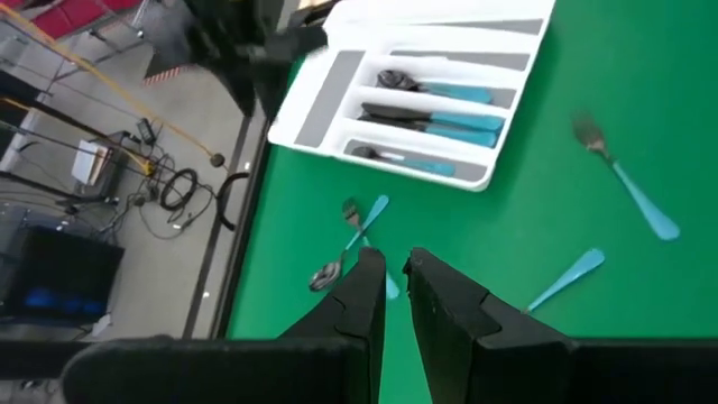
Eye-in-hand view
the blue handle at column 477, row 138 left or right of hand = right
the blue-handled utensil at column 591, row 258 horizontal side vs hand = right
the light-blue handle at column 666, row 229 left-right offset = right by 29.0 cm
